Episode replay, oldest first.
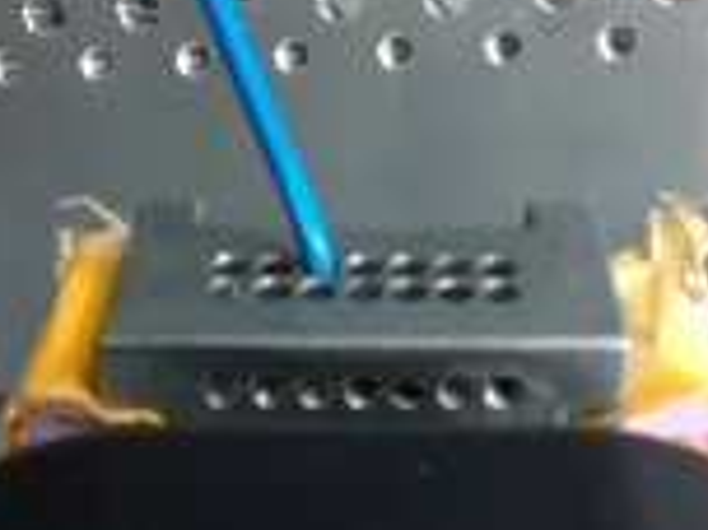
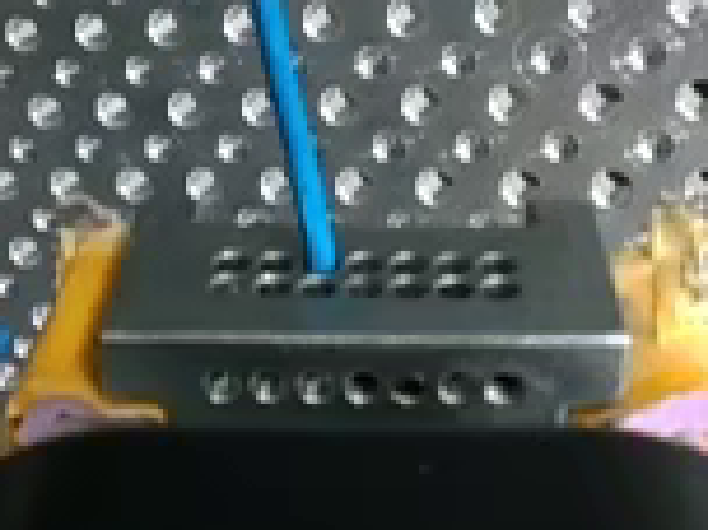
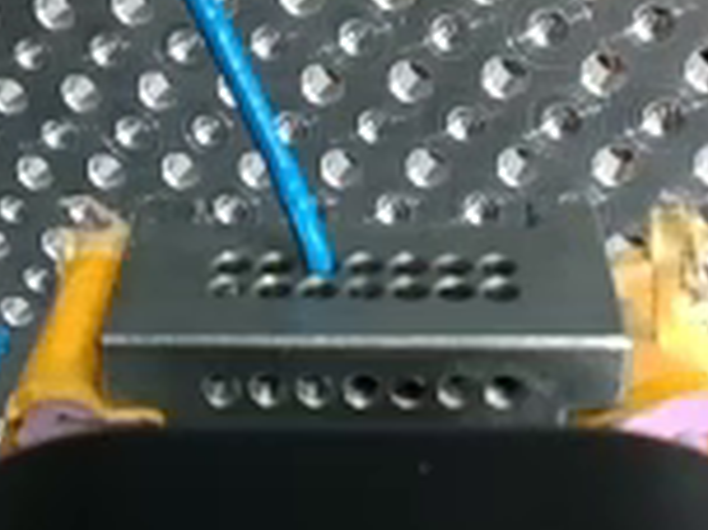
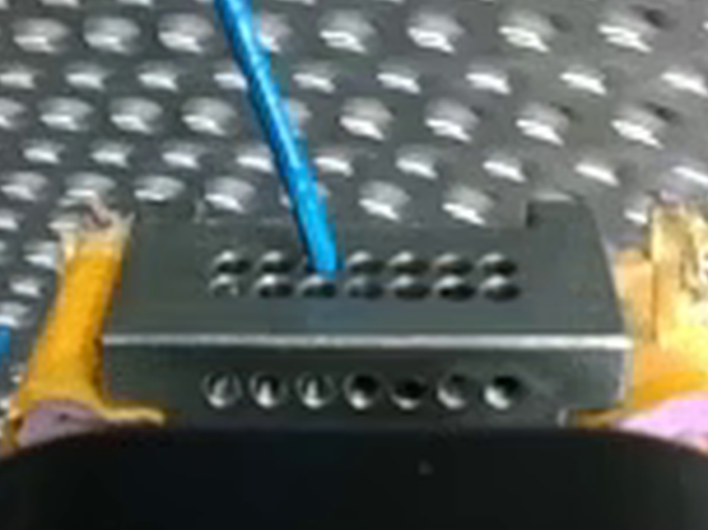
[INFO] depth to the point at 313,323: 116 millimetres
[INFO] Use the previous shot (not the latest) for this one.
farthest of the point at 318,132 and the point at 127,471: The point at 318,132
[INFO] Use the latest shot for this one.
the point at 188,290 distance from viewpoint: 121 millimetres
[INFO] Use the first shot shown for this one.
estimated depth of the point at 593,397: 112 millimetres
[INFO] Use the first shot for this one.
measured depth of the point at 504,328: 112 millimetres
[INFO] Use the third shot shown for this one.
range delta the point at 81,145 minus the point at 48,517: 241 millimetres
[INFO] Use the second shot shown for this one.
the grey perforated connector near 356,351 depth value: 113 millimetres
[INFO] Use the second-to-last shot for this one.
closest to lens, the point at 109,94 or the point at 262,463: The point at 262,463
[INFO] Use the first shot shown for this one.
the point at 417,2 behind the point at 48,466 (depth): 164 millimetres
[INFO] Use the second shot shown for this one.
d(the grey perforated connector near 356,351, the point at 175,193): 238 millimetres
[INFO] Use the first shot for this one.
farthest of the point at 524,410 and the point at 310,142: The point at 310,142
